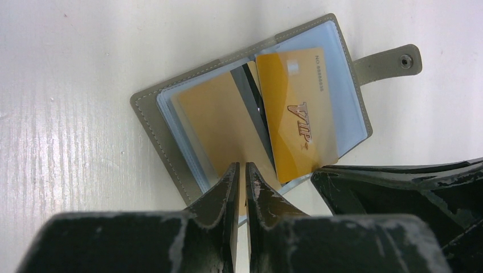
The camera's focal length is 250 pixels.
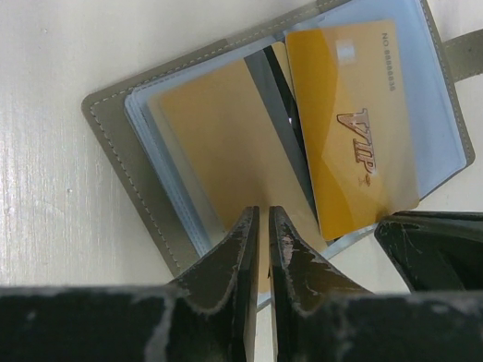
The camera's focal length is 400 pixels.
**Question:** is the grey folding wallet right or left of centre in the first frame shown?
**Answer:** left

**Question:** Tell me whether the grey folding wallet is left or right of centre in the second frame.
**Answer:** left

